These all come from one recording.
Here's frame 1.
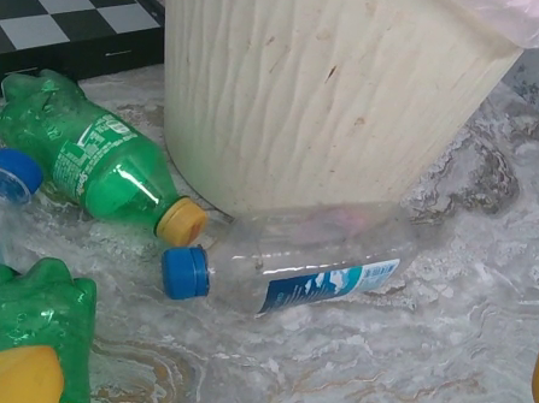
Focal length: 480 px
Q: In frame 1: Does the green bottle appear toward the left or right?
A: left
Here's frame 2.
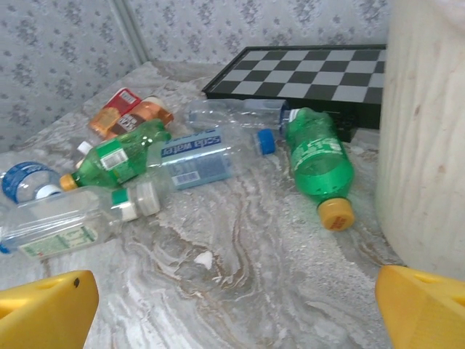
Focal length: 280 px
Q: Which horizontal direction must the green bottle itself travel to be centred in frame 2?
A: left
